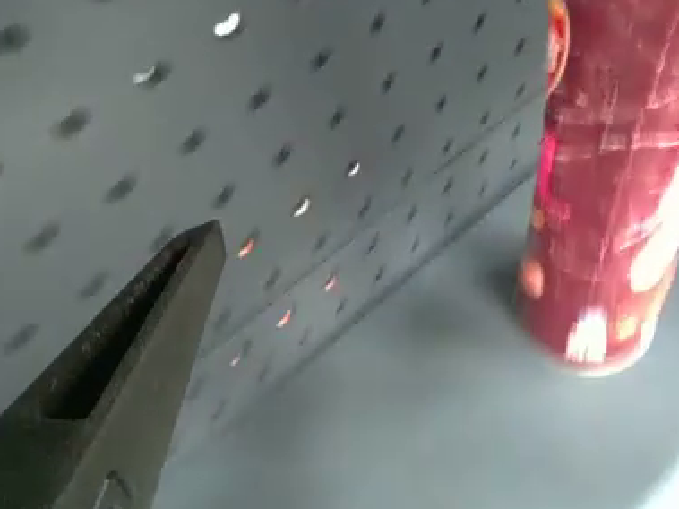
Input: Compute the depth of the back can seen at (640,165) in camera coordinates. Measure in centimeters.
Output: 15.9
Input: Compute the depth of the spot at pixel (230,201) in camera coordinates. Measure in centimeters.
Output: 20.8
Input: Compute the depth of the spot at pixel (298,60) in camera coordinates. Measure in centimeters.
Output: 19.3
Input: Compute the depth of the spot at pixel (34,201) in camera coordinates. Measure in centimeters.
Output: 16.7
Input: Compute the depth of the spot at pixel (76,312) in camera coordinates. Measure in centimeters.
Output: 19.4
